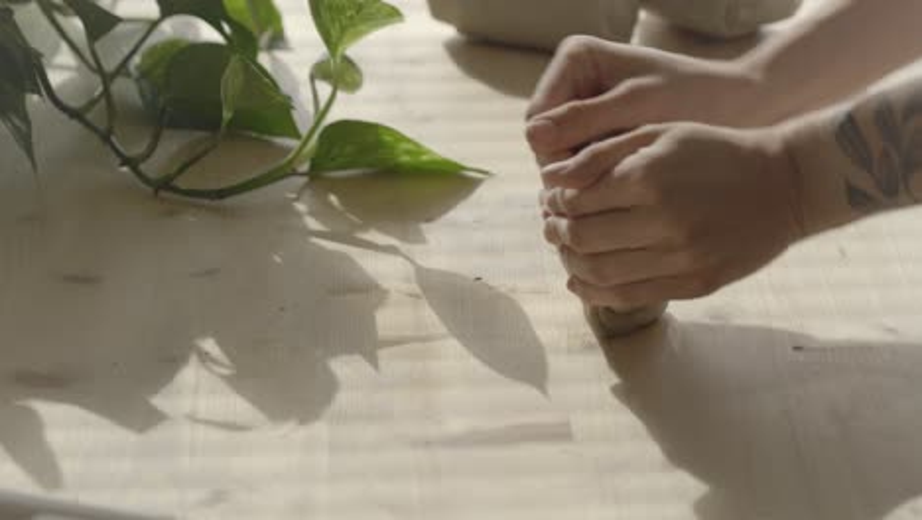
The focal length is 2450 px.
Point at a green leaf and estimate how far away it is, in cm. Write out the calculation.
Position in the image: (377, 152)
Edge pixels: (318, 142), (485, 172)
Size in pixels = sqrt((485 - 318)^2 + (172 - 142)^2) = 170 px
Physical size: about 8.5 cm
Distance from the camera = focal length * physical size / size in pixels = 2450 * 8.5 / 170 = 122.5 cm
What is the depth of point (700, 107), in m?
1.152
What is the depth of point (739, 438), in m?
1.064
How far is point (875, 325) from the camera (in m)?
1.134
